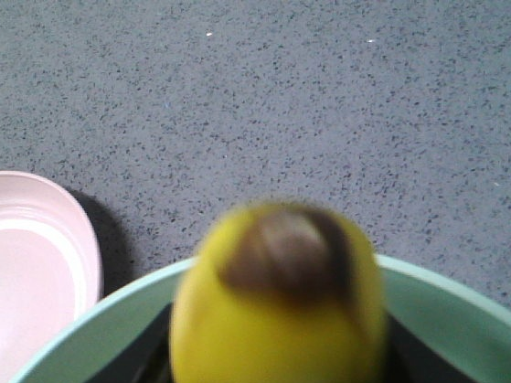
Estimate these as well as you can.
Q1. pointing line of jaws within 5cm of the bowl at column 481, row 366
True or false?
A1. false

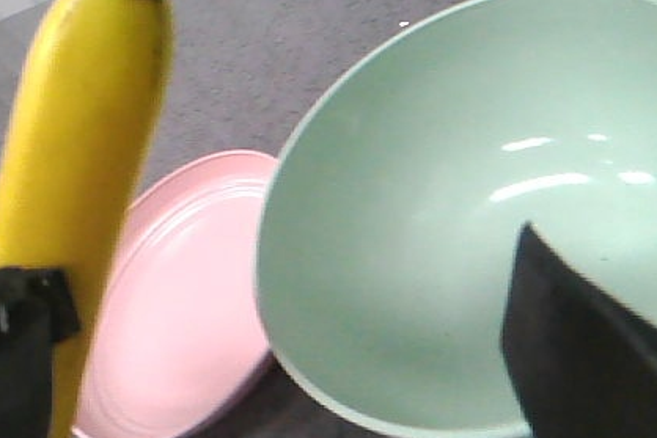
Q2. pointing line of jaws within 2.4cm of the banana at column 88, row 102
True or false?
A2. false

